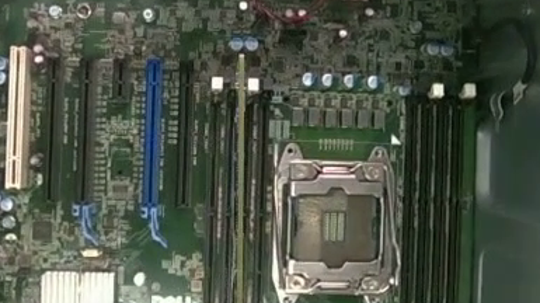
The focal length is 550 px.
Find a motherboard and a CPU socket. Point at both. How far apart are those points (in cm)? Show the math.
Motherboard: pixel (192, 159), depth ≈ 34.6 cm
CPU socket: pixel (333, 225), depth ≈ 34.6 cm
Offset across the image ≈ 9.7 cm
Depth offset = 34.6 - 34.6 = 0.0 cm
Total distance = sqrt(offset across the image^2 + depth offset^2) = sqrt(9.7^2 + 0.0^2) = 9.7 cm
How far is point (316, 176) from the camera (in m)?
0.34
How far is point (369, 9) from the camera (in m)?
0.34
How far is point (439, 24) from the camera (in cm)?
35.3
